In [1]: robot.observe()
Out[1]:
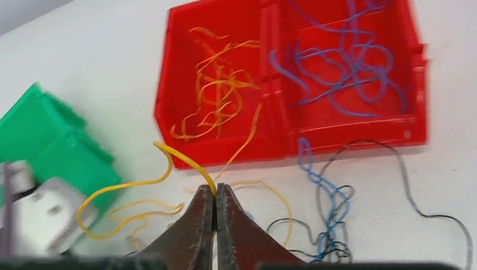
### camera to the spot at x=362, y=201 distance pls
Approximately 13.0 inches

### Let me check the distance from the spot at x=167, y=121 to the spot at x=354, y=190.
Approximately 7.6 inches

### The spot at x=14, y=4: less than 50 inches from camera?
Yes

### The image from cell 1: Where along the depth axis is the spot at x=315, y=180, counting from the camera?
Approximately 13.9 inches

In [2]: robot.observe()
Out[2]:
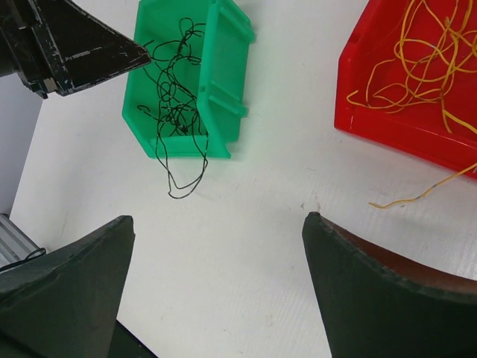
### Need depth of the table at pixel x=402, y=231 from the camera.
Approximately 10.6 inches

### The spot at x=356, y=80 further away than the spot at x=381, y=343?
Yes

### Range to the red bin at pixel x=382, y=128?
Approximately 9.9 inches

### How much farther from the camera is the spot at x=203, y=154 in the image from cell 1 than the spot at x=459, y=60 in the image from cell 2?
4.2 inches

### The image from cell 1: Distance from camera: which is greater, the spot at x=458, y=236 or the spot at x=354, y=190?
The spot at x=354, y=190

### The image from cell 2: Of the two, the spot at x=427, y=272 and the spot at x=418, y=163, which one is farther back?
The spot at x=418, y=163

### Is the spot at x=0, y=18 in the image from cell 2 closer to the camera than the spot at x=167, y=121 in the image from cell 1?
Yes

